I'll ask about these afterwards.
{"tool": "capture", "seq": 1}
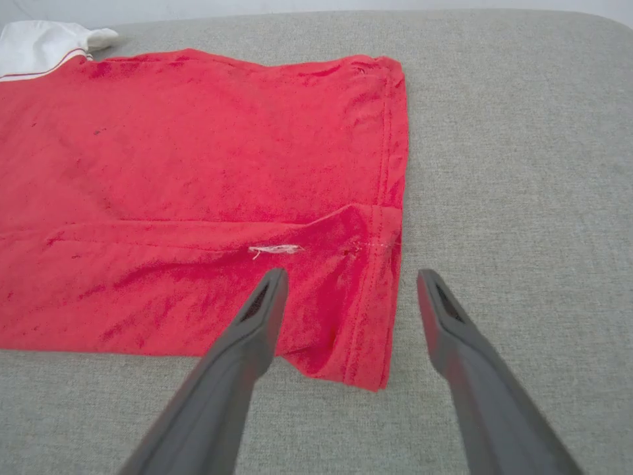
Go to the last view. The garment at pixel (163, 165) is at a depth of 24cm.
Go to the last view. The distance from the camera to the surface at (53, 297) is 19cm.
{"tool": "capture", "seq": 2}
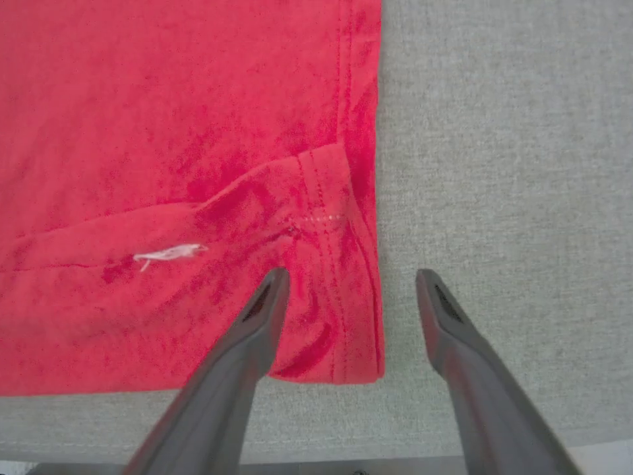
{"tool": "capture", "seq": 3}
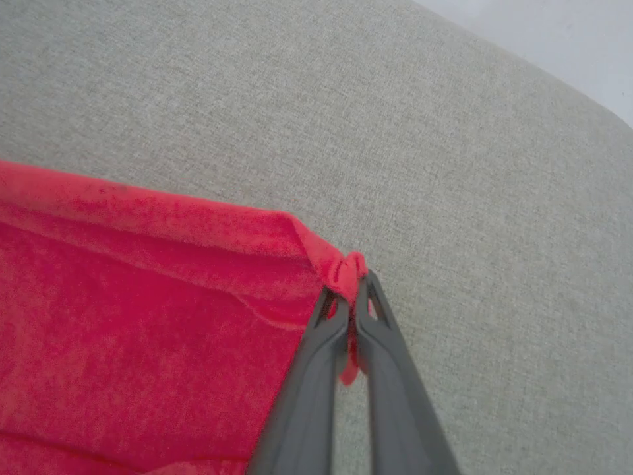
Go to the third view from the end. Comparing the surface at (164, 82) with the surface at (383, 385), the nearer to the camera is the surface at (383, 385).
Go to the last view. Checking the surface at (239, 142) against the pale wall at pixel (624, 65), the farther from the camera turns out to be the pale wall at pixel (624, 65).
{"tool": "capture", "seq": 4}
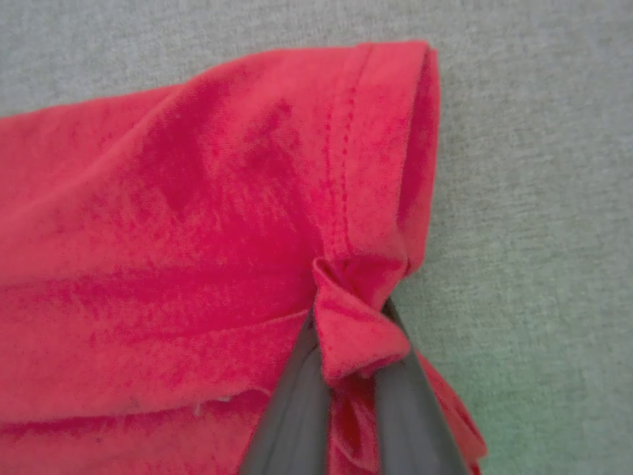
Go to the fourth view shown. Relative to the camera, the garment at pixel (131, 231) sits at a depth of 10cm.
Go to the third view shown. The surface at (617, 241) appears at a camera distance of 21cm.
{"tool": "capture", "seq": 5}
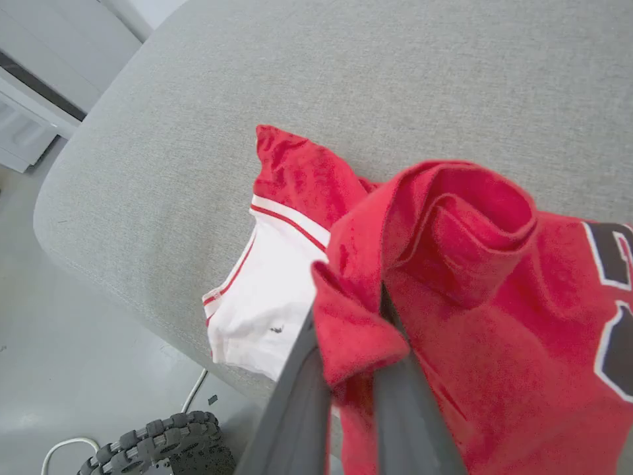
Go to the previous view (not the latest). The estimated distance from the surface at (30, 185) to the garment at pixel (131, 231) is 4cm.
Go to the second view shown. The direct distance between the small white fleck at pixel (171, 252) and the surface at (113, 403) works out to 7cm.
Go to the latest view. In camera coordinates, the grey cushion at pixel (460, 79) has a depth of 24cm.
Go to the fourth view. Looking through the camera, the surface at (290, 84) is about 9cm away.
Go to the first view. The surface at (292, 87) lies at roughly 26cm from the camera.
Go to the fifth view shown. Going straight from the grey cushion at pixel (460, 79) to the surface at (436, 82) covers 2cm.
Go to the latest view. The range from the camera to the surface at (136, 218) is 35cm.
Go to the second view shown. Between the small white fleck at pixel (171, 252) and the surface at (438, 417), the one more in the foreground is the surface at (438, 417).
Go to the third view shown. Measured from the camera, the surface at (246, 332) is 14cm away.
